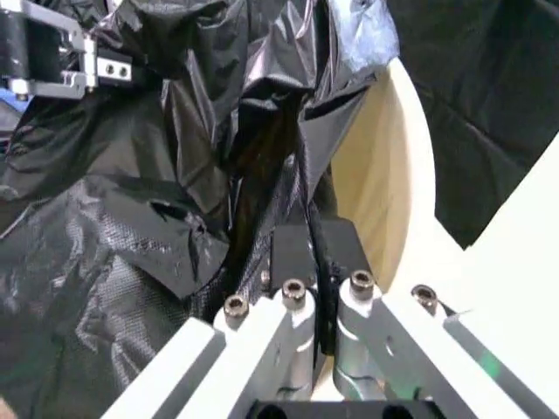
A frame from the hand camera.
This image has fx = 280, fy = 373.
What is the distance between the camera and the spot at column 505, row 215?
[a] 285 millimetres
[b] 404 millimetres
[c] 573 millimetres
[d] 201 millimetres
b
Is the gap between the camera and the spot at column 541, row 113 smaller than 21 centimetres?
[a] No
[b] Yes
a
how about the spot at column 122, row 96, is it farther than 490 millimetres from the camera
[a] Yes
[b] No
b
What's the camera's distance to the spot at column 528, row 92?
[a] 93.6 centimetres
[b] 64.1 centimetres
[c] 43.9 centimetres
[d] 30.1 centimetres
d
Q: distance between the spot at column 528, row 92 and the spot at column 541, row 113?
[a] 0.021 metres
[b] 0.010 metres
a
